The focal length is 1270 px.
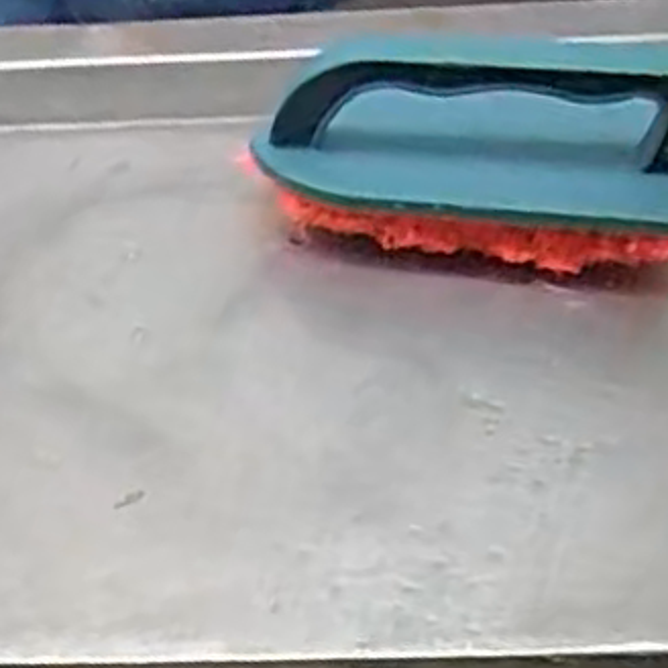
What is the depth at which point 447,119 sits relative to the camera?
1.332ft

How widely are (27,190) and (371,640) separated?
21.5cm

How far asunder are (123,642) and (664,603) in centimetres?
13.3

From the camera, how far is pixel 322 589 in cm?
31.7

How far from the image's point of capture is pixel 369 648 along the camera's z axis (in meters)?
0.305

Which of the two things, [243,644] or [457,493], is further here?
[457,493]

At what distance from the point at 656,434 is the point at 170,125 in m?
0.209

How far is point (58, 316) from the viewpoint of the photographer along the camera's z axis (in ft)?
1.278

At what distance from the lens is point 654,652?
1.006ft

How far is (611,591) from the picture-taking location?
316 millimetres

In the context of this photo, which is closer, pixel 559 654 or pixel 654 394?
pixel 559 654

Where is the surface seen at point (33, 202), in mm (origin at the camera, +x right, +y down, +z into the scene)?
(-103, -45, 431)

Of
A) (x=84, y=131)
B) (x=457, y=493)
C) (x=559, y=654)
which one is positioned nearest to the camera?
(x=559, y=654)

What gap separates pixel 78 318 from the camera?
1.278ft

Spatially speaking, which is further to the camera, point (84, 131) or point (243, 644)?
point (84, 131)

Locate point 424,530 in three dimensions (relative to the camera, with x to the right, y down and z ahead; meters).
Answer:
(0.023, 0.051, 0.329)

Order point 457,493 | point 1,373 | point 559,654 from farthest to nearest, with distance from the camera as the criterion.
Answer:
point 1,373, point 457,493, point 559,654

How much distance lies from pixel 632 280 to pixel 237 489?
0.136 m

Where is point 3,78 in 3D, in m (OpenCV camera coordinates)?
(-0.122, -0.094, 0.465)

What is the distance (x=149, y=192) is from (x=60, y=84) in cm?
6.3

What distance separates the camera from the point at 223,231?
1.370 feet

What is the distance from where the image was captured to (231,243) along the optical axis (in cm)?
41.3
